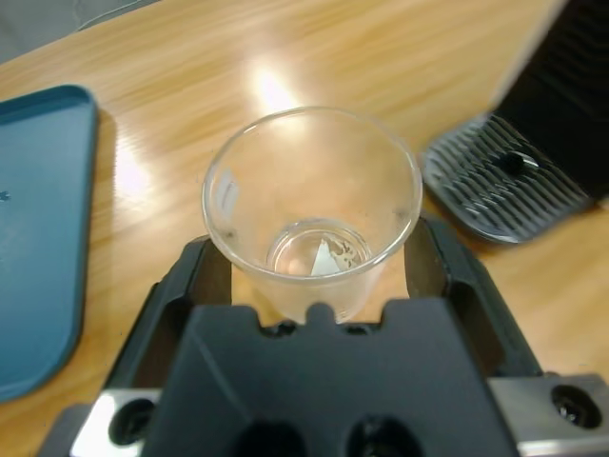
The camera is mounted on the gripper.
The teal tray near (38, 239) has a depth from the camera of 0.181 meters.
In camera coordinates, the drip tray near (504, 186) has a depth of 0.161 meters.
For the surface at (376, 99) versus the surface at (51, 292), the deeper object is the surface at (376, 99).
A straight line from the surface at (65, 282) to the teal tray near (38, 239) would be 0.041 meters long.
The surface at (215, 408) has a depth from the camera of 0.043 meters.
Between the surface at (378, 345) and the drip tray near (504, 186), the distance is 0.157 meters.
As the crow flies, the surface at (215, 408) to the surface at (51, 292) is 0.186 meters.
